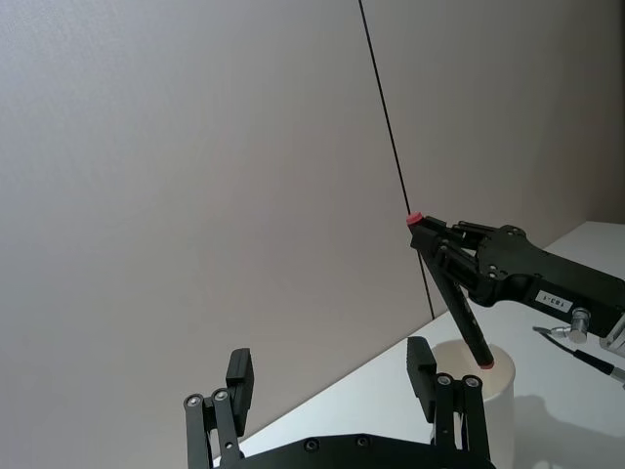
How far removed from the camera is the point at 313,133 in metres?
0.50

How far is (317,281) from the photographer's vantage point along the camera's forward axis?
1.779 feet

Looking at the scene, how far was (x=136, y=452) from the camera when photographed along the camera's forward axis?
465 mm

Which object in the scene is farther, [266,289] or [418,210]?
[418,210]

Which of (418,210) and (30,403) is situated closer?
(30,403)

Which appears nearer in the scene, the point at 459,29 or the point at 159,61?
the point at 159,61

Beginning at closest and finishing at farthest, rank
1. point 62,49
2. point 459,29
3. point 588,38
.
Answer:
1. point 62,49
2. point 459,29
3. point 588,38

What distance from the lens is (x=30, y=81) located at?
35.9cm

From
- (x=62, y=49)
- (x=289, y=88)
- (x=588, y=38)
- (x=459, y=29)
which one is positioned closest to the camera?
(x=62, y=49)

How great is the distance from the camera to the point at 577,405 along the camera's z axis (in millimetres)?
408

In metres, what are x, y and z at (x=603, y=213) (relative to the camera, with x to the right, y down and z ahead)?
(0.639, -0.050, 0.834)

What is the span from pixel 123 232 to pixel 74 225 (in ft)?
0.15

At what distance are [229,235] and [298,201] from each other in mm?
100

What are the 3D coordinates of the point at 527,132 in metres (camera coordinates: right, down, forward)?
(0.385, -0.185, 0.680)

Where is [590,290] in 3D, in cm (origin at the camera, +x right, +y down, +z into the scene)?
(17.1, 3.3, 23.3)

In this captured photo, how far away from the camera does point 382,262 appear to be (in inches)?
23.16

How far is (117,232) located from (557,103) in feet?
2.50

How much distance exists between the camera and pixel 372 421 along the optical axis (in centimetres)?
46.8

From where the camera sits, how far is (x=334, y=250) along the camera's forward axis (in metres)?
0.55

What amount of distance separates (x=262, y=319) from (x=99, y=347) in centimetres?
19.3

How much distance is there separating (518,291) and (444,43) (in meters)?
0.46

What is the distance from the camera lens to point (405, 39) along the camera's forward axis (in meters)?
0.54

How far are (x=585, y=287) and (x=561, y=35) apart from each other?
2.126ft
